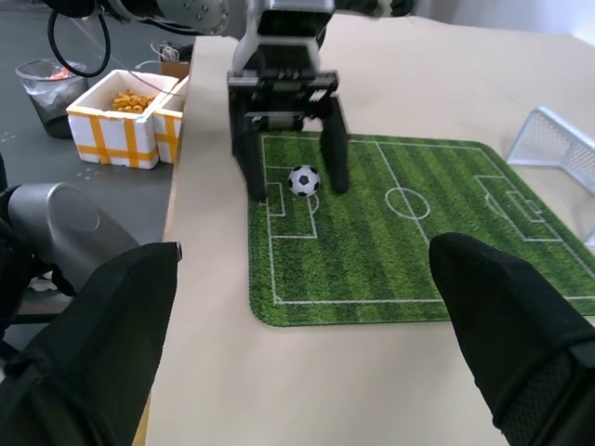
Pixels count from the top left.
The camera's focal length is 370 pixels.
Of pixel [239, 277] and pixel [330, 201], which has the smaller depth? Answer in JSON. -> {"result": "pixel [239, 277]"}
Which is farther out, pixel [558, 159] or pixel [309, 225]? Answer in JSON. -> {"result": "pixel [558, 159]"}
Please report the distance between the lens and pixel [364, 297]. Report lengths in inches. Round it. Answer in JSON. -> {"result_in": 8}
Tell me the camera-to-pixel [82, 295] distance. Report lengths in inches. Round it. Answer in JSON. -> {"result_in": 3}
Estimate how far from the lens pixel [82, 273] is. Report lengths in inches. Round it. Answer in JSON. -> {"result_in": 15}
